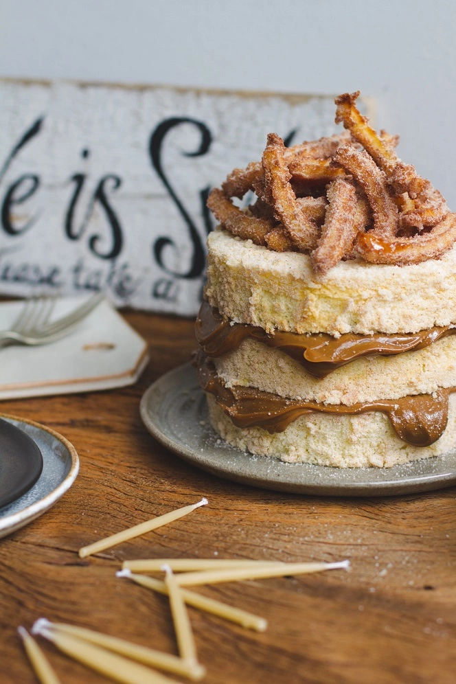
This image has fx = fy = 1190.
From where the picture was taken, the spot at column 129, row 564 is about 57.8 cm away.
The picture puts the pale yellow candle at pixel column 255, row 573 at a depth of 56.8 cm.
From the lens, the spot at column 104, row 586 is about 56.8 cm away.
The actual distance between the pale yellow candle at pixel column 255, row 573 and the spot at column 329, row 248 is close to 16.7 cm.
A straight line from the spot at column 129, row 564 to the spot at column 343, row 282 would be 17.9 cm long.
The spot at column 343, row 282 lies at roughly 61.3 cm from the camera.
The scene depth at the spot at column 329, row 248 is 60.8 cm.
